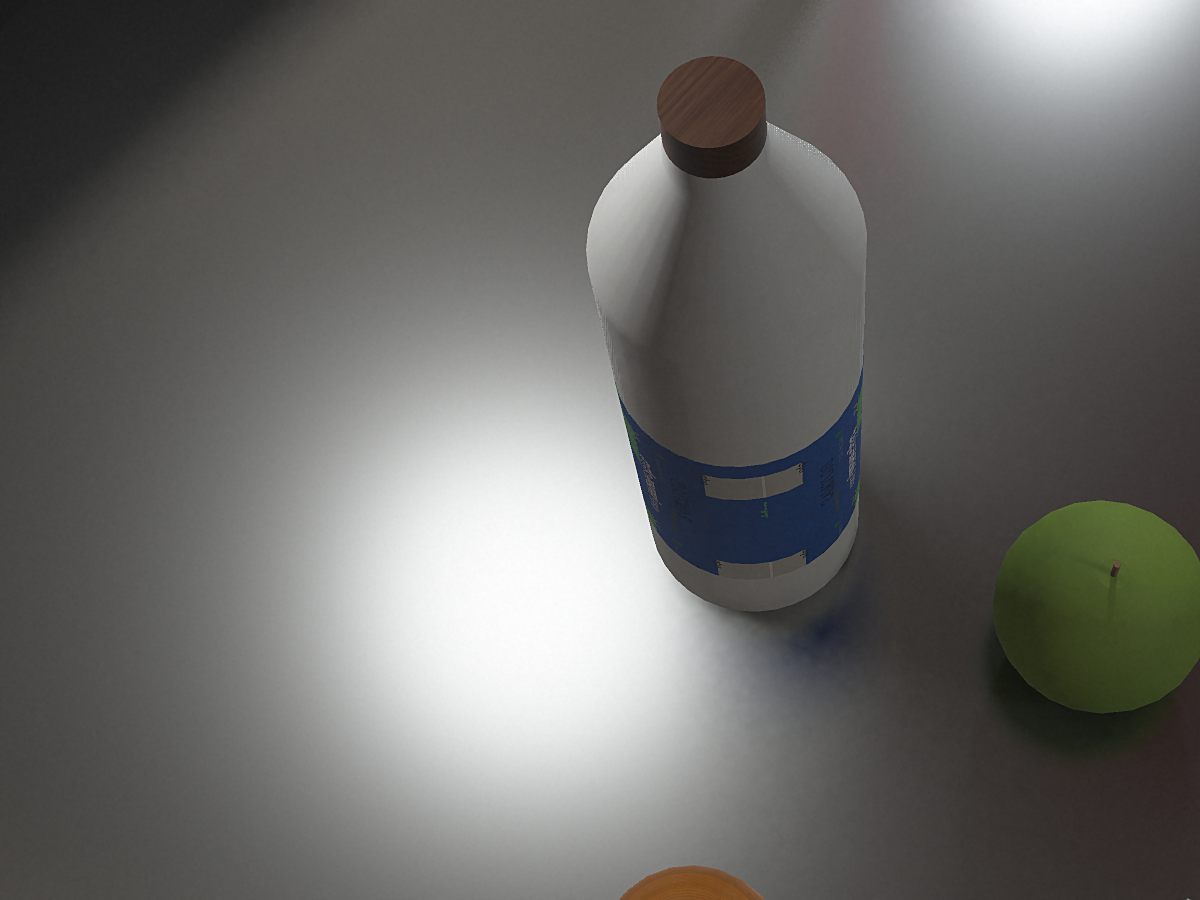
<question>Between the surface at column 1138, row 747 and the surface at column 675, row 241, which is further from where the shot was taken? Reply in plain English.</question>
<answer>Checking the surface at column 675, row 241 against the surface at column 1138, row 747, the farther from the camera turns out to be the surface at column 1138, row 747.</answer>
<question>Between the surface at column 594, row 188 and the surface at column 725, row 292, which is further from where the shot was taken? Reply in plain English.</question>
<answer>Checking the surface at column 725, row 292 against the surface at column 594, row 188, the farther from the camera turns out to be the surface at column 594, row 188.</answer>
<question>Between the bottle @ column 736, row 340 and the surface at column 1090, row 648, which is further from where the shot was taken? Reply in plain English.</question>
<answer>Checking the surface at column 1090, row 648 against the bottle @ column 736, row 340, the farther from the camera turns out to be the surface at column 1090, row 648.</answer>
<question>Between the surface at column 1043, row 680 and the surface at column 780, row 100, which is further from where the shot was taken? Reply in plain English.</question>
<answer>Checking the surface at column 780, row 100 against the surface at column 1043, row 680, the farther from the camera turns out to be the surface at column 780, row 100.</answer>
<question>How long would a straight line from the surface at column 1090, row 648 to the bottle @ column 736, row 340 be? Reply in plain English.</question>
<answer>Between the surface at column 1090, row 648 and the bottle @ column 736, row 340, the distance is 0.217m.</answer>
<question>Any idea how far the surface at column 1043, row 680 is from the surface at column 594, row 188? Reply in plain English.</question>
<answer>A string stretched from the surface at column 1043, row 680 to the surface at column 594, row 188 would measure 0.313m.</answer>
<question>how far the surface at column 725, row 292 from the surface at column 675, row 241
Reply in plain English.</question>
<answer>The straight-line distance between the surface at column 725, row 292 and the surface at column 675, row 241 is 0.022m.</answer>
